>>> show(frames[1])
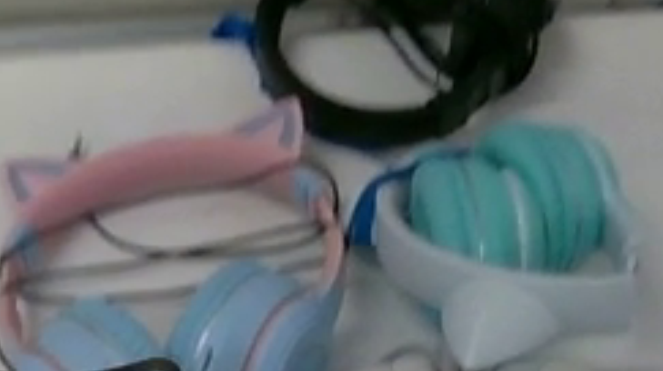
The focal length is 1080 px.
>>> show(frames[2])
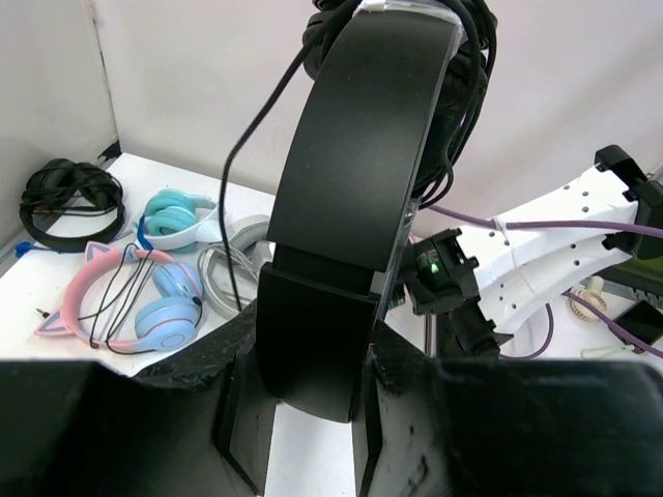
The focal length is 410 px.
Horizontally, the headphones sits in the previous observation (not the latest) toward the right.
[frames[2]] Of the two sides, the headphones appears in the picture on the left.
